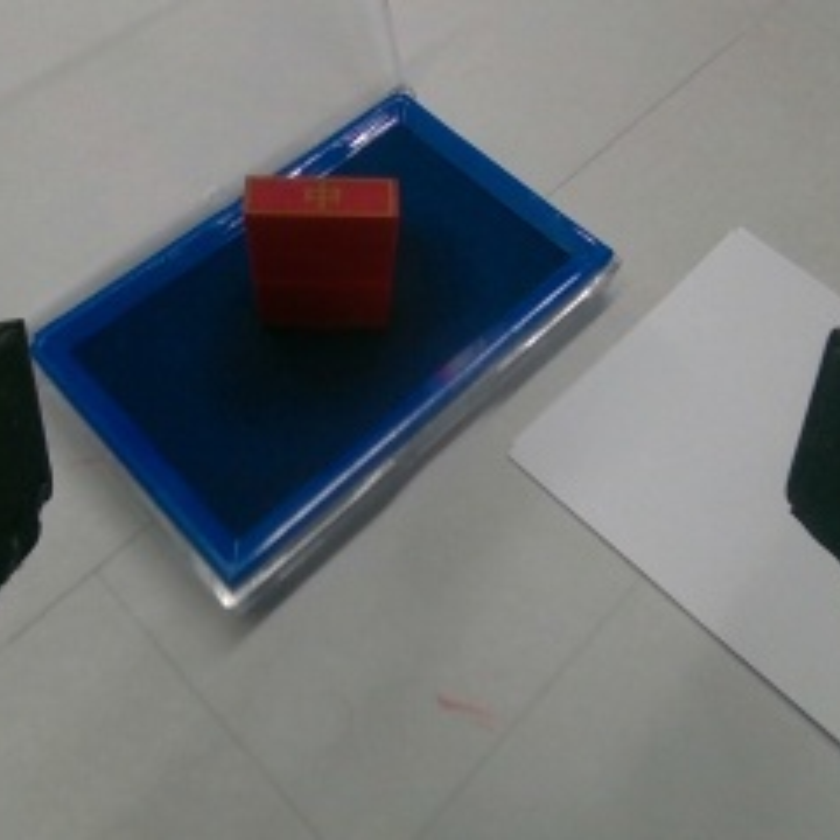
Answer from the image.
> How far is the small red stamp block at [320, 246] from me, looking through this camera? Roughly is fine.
17 cm
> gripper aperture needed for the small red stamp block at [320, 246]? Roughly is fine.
3 cm
